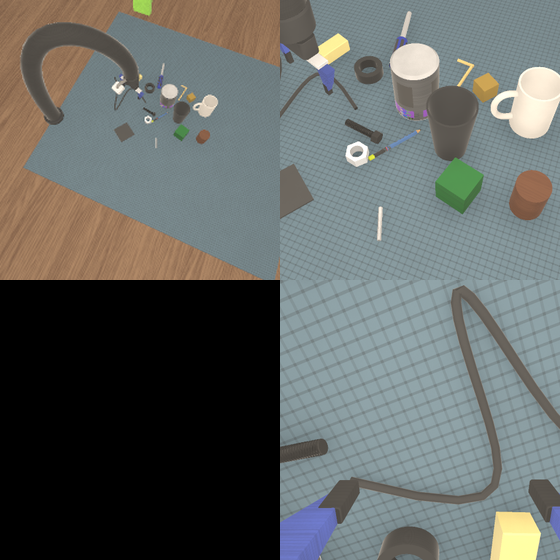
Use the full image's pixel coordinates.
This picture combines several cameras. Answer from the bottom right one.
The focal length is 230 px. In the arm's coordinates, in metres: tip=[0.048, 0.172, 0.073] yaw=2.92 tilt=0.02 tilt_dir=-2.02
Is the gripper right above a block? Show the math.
Block: pixel (515, 537)
Spot straight below the gripper: (444, 446)
Error right in the picture: about 0.052 m
Error up in the picture: about -0.061 m
Picture right, in the arm's axes = (cos(yaw), sin(yaw)) = (cos(2.92), sin(2.92)) = (-0.976, 0.220)
Picture up, in the arm's axes = (-sin(yaw), cos(yaw)) = (-0.220, -0.976)
Move = error right * picture right + error up * picture up = 0.052 * (-0.976, 0.220) + (-0.061) * (-0.220, -0.976) = (-0.037, 0.071) m
Target = tip + move = (0.048, 0.172) + (-0.037, 0.071) = (0.011, 0.243) m
Length of the move = sqrt((-0.037)^2 + 0.071^2) = 0.080 m
Lined up (within 0.02 m)? 0.080 >= 0.02, so no
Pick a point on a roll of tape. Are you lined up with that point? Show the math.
Roll of tape: pixel (409, 544)
Spot straight below the gripper: (444, 446)
Error right in the picture: about -0.026 m
Error up in the picture: about -0.074 m
Picture right, in the arm's axes = (cos(yaw), sin(yaw)) = (cos(2.92), sin(2.92)) = (-0.976, 0.220)
Picture up, in the arm's axes = (-sin(yaw), cos(yaw)) = (-0.220, -0.976)
Move = error right * picture right + error up * picture up = -0.026 * (-0.976, 0.220) + (-0.074) * (-0.220, -0.976) = (0.042, 0.067) m
Target = tip + move = (0.048, 0.172) + (0.042, 0.067) = (0.090, 0.239) m
Length of the move = sqrt(0.042^2 + 0.067^2) = 0.079 m
Lined up (within 0.02 m)? 0.079 >= 0.02, so no
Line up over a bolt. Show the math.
Bolt: pixel (294, 452)
Spot straight below the gripper: (444, 446)
Error right in the picture: about -0.103 m
Error up in the picture: about 0.001 m
Picture right, in the arm's axes = (cos(yaw), sin(yaw)) = (cos(2.92), sin(2.92)) = (-0.976, 0.220)
Picture up, in the arm's axes = (-sin(yaw), cos(yaw)) = (-0.220, -0.976)
Move = error right * picture right + error up * picture up = -0.103 * (-0.976, 0.220) + 0.001 * (-0.220, -0.976) = (0.100, -0.024) m
Target = tip + move = (0.048, 0.172) + (0.100, -0.024) = (0.148, 0.148) m
Length of the move = sqrt(0.100^2 + (-0.024)^2) = 0.103 m
Lined up to begin with (within 0.02 m)? 0.103 >= 0.02, so no
